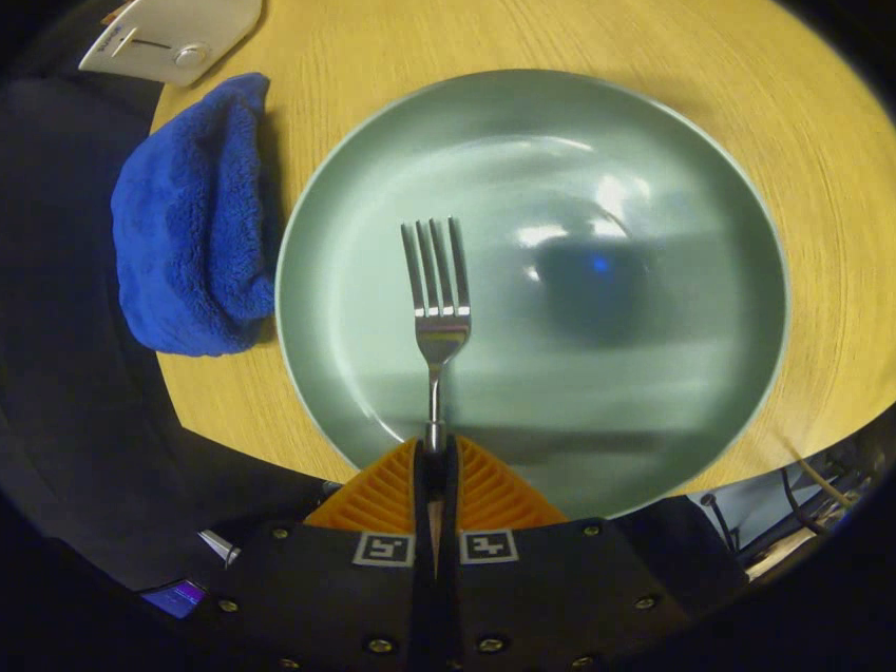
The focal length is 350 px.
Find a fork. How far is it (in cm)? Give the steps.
Location: (441, 320)
Endpoints: (416, 339), (468, 332)
Span in pixels = sqrt((468 - 416)^2 + (339 - 332)^2) = 52 px
True span: about 2.1 cm
Depth = focal length * true span / span in pixels = 350 * 2.1 / 52 = 14.1 cm
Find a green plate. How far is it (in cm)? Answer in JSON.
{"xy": [610, 375], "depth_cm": 11.3}
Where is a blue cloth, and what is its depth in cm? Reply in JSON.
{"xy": [197, 285], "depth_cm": 13.6}
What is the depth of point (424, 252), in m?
0.13
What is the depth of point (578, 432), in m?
0.12
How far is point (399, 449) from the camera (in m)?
0.12
